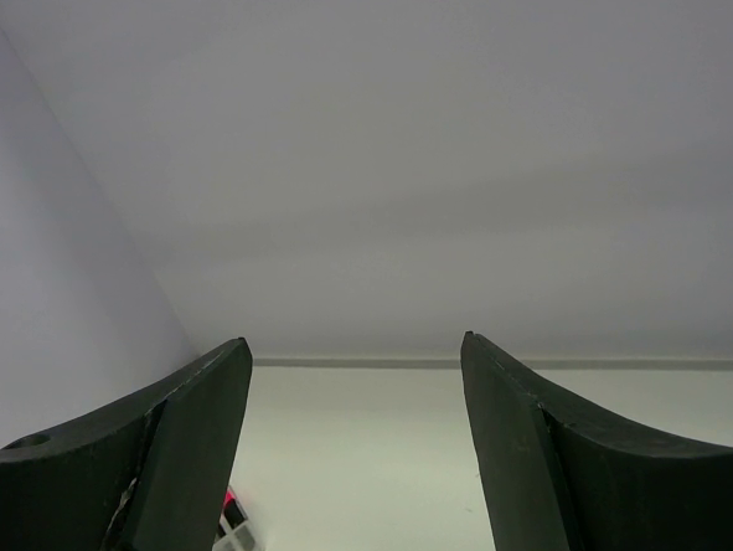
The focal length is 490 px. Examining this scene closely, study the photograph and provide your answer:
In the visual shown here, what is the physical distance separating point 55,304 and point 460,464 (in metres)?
0.680

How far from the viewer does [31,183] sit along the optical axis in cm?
77.4

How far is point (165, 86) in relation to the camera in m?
0.721

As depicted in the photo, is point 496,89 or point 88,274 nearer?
point 496,89

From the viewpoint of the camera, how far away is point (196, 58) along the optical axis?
681 millimetres

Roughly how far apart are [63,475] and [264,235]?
768 millimetres

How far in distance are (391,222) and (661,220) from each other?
0.348 m

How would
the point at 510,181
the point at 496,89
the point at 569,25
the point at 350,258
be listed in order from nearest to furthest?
the point at 569,25
the point at 496,89
the point at 510,181
the point at 350,258

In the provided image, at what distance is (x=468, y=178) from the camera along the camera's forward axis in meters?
0.643

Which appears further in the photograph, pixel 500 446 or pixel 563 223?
pixel 563 223

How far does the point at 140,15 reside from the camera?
2.214 feet

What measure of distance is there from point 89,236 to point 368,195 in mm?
511

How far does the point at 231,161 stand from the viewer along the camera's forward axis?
75.5 cm

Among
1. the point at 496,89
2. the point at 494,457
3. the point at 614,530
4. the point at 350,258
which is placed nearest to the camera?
the point at 614,530

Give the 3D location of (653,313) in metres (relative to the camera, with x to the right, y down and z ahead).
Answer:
(0.389, 0.051, 0.655)

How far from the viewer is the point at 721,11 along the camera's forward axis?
0.469m

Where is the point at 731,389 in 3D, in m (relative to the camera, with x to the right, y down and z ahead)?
(0.462, 0.144, 0.607)

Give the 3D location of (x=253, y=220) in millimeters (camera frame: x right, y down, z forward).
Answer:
(-183, -90, 802)

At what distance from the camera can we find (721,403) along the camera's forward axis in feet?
1.941

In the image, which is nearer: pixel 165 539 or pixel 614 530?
pixel 614 530

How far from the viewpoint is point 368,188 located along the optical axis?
2.296ft

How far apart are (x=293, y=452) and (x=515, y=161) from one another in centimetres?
51.6

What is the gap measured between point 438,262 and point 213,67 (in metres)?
0.418
